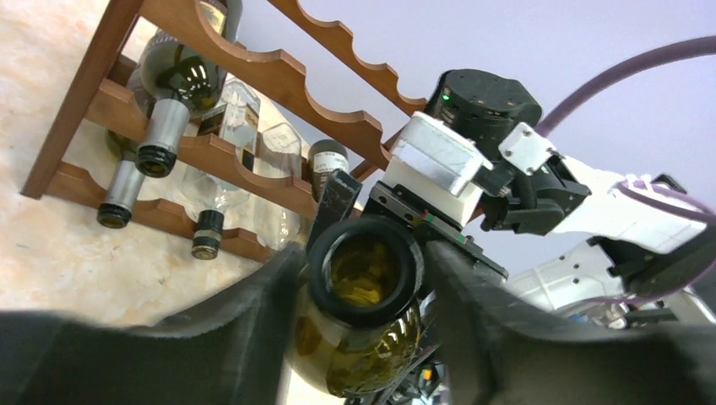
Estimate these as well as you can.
- Viewing the camera frame correctly, on which side of the gripper is the green wine bottle at x=182, y=78, left or right?
- Left
- Which way should the camera pan to bring the green wine bottle at x=182, y=78 to the middle of the frame: right or left?
- Left
